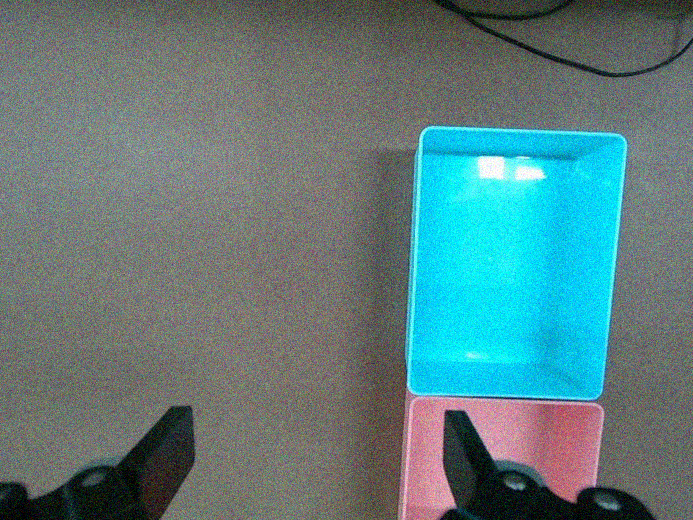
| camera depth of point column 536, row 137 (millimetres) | 503 |
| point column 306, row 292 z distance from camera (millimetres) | 607 |
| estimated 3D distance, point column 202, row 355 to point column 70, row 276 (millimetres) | 219 |
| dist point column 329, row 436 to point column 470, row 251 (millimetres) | 339 |
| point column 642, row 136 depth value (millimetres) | 581 |
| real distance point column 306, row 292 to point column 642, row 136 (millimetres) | 514 |
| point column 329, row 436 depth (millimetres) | 625 |
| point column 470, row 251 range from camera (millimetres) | 600 |
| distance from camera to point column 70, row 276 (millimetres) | 609 |
